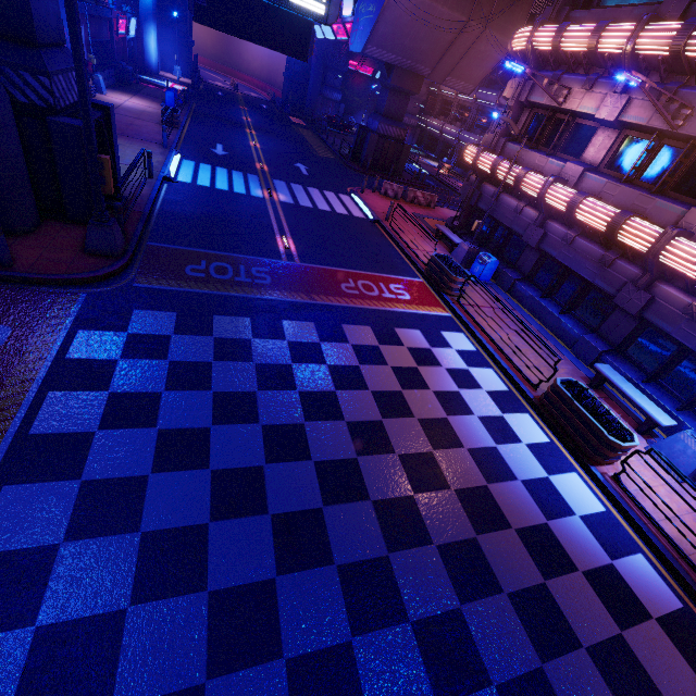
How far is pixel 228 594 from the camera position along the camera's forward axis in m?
4.70

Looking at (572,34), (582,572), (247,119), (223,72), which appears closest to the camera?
(582,572)

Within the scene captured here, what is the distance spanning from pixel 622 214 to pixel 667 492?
817 centimetres

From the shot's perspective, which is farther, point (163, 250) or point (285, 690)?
point (163, 250)

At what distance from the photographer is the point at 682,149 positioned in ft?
35.9

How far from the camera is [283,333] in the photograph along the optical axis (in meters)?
9.47

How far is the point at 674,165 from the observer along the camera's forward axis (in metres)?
10.7

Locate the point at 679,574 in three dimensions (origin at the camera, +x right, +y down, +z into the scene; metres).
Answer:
(6.45, 4.42, 6.78)

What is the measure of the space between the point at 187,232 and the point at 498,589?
13.4 meters

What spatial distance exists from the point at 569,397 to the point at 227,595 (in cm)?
881

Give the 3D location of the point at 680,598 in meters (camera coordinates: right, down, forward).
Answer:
(6.25, 4.71, 6.54)

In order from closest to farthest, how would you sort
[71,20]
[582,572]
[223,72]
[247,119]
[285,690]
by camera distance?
[285,690]
[582,572]
[71,20]
[247,119]
[223,72]

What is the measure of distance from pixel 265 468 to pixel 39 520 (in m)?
3.13

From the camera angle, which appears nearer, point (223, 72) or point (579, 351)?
point (579, 351)

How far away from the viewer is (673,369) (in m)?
10.9

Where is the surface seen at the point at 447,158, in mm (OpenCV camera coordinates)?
(13662, -26056, 47781)

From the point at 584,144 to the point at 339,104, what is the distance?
4609cm

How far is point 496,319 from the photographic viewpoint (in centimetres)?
1359

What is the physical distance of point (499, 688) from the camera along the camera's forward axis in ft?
15.5

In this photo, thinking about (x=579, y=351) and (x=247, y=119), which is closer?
(x=579, y=351)

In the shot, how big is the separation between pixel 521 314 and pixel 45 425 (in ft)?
50.4

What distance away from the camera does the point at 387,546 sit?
19.0 feet

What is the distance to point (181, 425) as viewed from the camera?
6453 mm
